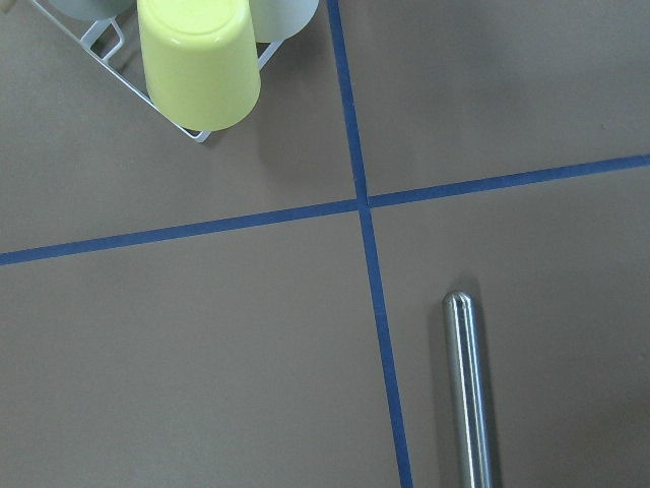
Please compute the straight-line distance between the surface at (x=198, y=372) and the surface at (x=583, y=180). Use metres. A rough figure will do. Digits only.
0.36
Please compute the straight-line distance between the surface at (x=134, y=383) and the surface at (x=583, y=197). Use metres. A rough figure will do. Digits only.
0.40
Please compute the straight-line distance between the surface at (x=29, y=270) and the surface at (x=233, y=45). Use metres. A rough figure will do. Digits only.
0.28
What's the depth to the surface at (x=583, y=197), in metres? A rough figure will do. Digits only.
0.39
